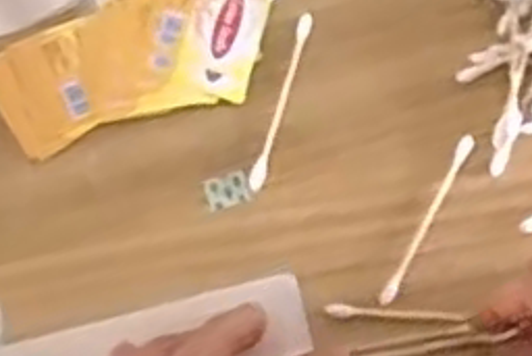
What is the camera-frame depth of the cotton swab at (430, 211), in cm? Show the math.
Edge pixels: (472, 135), (382, 306)
Real span across the line of sight ≈ 7.4 cm
Apparent span = √((472 - 382)² + (306 - 135)²) = 193 px
Focal length ≈ 1180 px
Distance from the camera = focal length · real span / apparent span = 1180 · 7.4 / 193 = 45.2 cm
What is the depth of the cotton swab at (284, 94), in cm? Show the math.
Edge pixels: (310, 14), (251, 193)
Real span across the line of sight ≈ 7.4 cm
Apparent span = √((310 - 251)² + (193 - 14)²) = 188 px
Distance from the camera = focal length · real span / apparent span = 1180 · 7.4 / 188 = 46.4 cm
